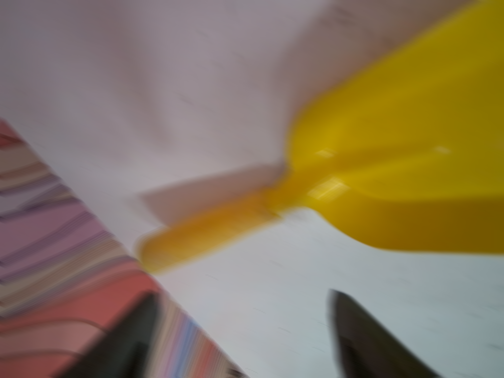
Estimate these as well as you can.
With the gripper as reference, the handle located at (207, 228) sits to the left.
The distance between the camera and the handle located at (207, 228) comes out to twelve centimetres.
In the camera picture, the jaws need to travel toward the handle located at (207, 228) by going up.
